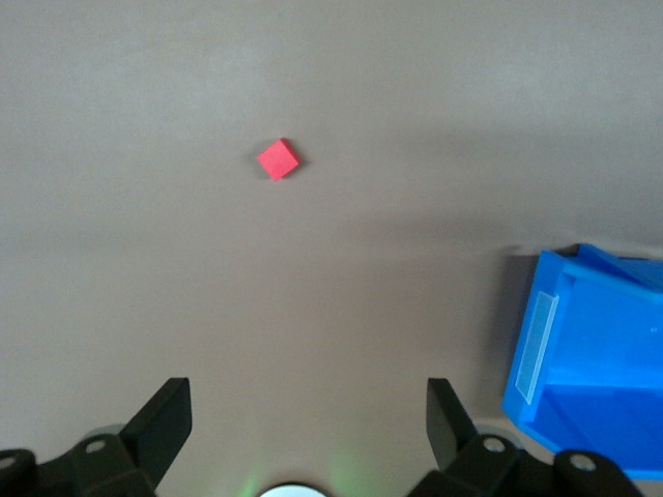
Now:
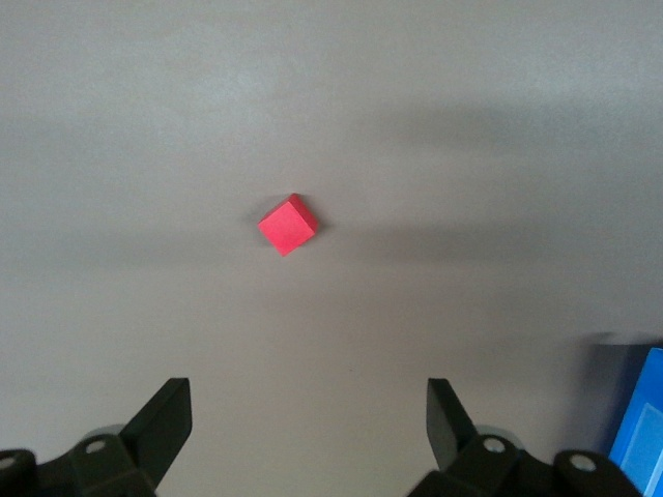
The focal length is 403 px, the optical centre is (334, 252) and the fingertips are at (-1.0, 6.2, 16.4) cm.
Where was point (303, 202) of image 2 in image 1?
[289, 143]
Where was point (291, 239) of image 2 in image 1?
[280, 167]
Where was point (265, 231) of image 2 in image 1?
[260, 161]
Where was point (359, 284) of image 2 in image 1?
[333, 207]
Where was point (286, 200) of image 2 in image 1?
[276, 141]
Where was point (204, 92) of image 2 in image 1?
[216, 61]
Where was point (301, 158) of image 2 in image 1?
[288, 112]
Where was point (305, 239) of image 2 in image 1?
[291, 168]
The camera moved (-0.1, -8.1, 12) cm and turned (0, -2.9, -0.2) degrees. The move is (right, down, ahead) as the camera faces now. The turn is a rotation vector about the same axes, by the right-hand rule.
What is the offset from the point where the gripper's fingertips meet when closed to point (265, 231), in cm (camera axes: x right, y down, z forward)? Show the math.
In image 1: (260, 161)
Lens distortion: small
Without the rotation = (260, 161) rotated by (0, 2.9, 0.2) degrees = (281, 162)
Disparity in y = 162 - 231 = -69 px
Pixels from centre = 162 - 252 = -90 px
Depth = (focal length × move down - pixels from centre × move ahead) / disparity = (403 × (-8.1) - (-90) × 12) / (-69) = (-3264.3 - (-1080)) / (-69) = -2184.3 / (-69) = 31.7 cm
Right of the camera = (x - centre x) × depth / focal length = (265 - 334) × 31.7 / 403 = -5.4 cm
Down from the camera = (y - centre y) × depth / focal length = (231 - 252) × 31.7 / 403 = -1.7 cm
Offset = (right, down, depth) - fingertips = (-5.4, -1.7, 31.7) - (-1.0, 6.2, 16.4) = (-4.4, -7.9, 15.3) cm
If I closed now, would that point be between the fingertips? no
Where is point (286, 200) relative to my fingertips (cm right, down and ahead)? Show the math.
In image 1: (276, 141)
Lens distortion: small
Without the rotation = (276, 141) rotated by (0, 2.9, 0.2) degrees = (297, 141)
Disparity in y = 141 - 200 = -59 px
Pixels from centre = 141 - 252 = -111 px
Depth = (focal length × move down - pixels from centre × move ahead) / disparity = (403 × (-8.1) - (-111) × 12) / (-59) = (-3264.3 - (-1332)) / (-59) = -1932.3 / (-59) = 32.8 cm
Right of the camera = (x - centre x) × depth / focal length = (286 - 334) × 32.8 / 403 = -3.9 cm
Down from the camera = (y - centre y) × depth / focal length = (200 - 252) × 32.8 / 403 = -4.2 cm
Offset = (right, down, depth) - fingertips = (-3.9, -4.2, 32.8) - (-1.0, 6.2, 16.4) = (-2.9, -10.4, 16.4) cm
If I closed now, would that point be between the fingertips? no
